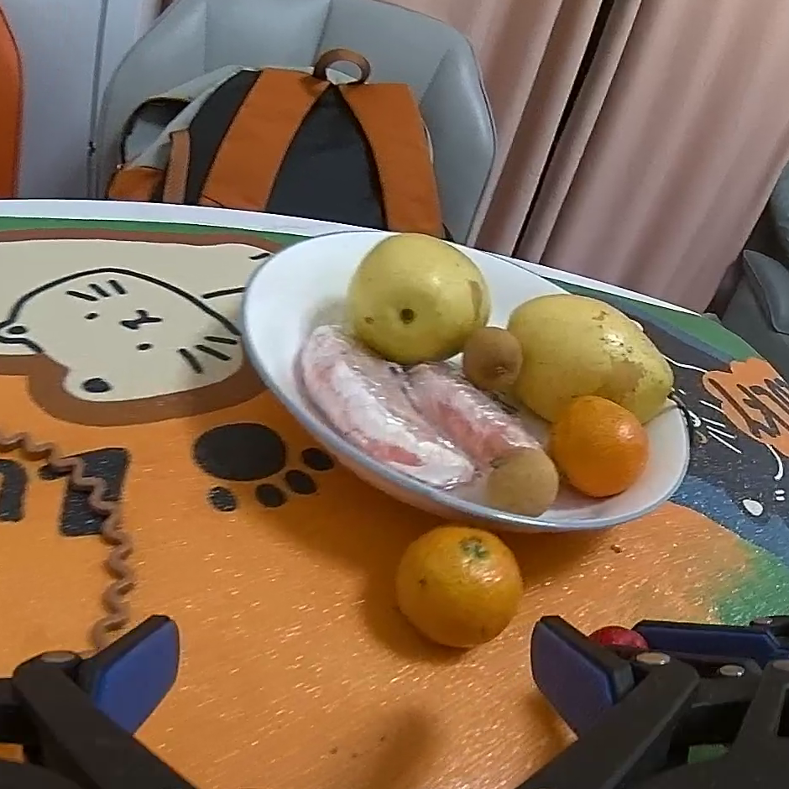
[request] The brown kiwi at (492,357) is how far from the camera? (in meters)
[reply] ~0.256 m
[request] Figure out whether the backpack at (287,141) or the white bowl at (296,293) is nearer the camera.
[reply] The white bowl
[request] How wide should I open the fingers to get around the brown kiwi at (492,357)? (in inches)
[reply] ~1.0 in
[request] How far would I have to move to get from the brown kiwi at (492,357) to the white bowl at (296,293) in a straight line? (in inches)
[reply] ~3.7 in
